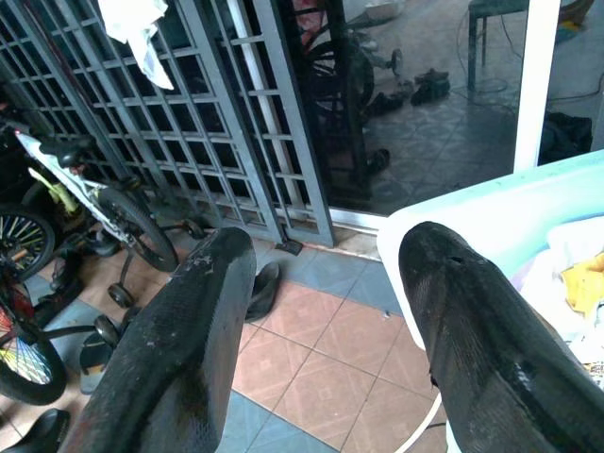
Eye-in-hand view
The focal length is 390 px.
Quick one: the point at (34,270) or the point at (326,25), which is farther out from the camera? The point at (34,270) lies farther out.
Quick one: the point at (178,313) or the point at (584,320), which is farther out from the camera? The point at (584,320) lies farther out.
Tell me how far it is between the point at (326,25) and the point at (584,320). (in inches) Around 34.1 inches.
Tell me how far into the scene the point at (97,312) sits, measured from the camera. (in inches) Estimated at 49.1 inches.
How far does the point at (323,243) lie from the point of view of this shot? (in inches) It's roughly 47.2 inches from the lens.
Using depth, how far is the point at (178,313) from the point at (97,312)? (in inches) Around 54.4 inches.
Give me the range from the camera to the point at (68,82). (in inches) 52.9 inches.
